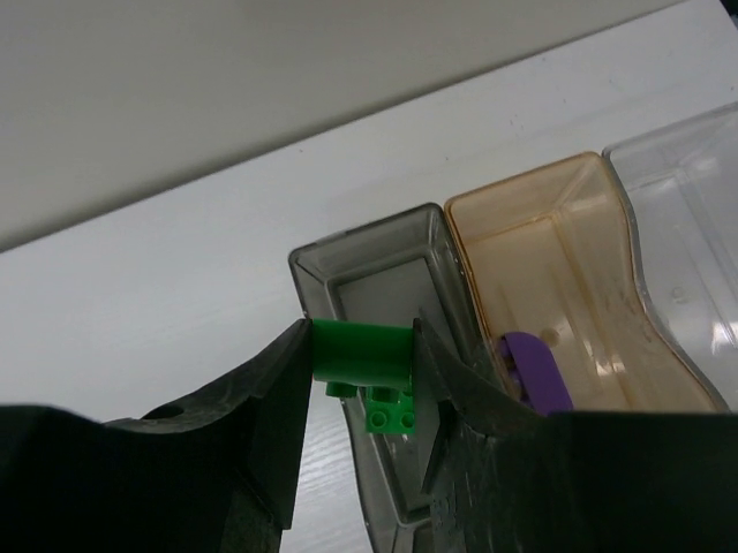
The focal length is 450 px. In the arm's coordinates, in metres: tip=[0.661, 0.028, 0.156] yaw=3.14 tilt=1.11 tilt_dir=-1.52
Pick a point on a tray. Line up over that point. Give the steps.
Tray: pixel (542, 235)
Going straight down, the gripper lands at: (361, 331)
Error right in the image ≈ 0.091 m
Error up in the image ≈ 0.071 m
Image right, in the arm's axes = (cos(yaw), sin(yaw)) = (cos(3.14), sin(3.14)) = (-1.000, 0.002)
Image up, in the arm's axes = (-sin(yaw), cos(yaw)) = (-0.002, -1.000)
Move = error right × image right + error up × image up = 0.091 × (-1.000, 0.002) + 0.071 × (-0.002, -1.000) = (-0.091, -0.071) m
Target = tip + move = (0.661, 0.028) + (-0.091, -0.071) = (0.570, -0.043) m
Length of the move = √((-0.091)² + (-0.071)²) = 0.115 m
Lined up already (within 0.02 m)? 0.115 ≥ 0.02, so no
